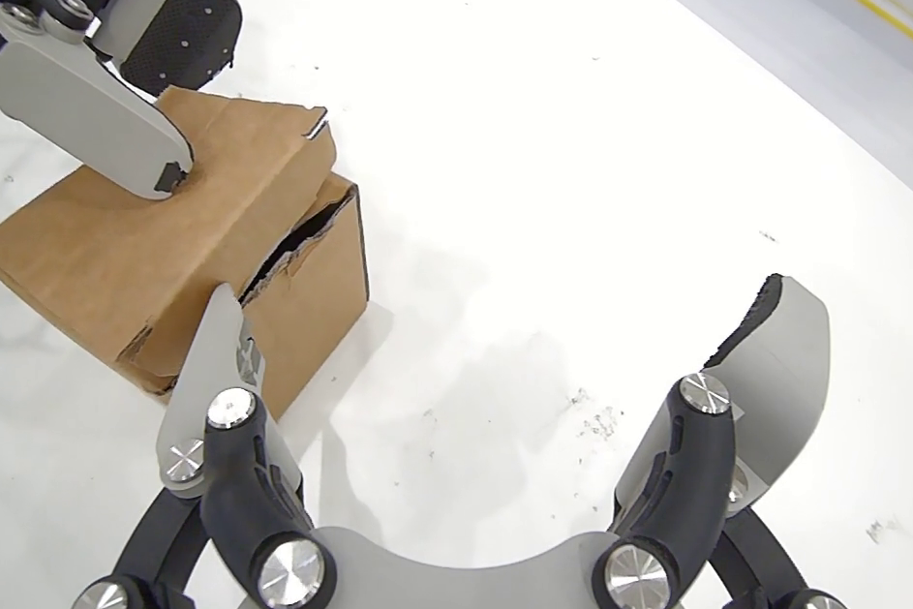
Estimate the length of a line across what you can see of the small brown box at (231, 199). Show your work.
Physical span ≈ 8.3 cm
Edges: (103, 360), (304, 109)
Span in pixels = sqrt((304 - 103)^2 + (360 - 109)^2) = 322 px
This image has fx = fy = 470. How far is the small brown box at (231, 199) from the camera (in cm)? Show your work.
Depth = focal length * physical span / span in pixels = 470 * 8.3 / 322 = 12.1 cm
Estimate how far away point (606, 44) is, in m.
0.36
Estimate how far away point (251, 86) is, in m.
0.29
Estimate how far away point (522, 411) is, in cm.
20.9
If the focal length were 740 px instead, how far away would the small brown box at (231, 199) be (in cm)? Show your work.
Depth = focal length * physical span / span in pixels = 740 * 8.3 / 322 = 19.1 cm
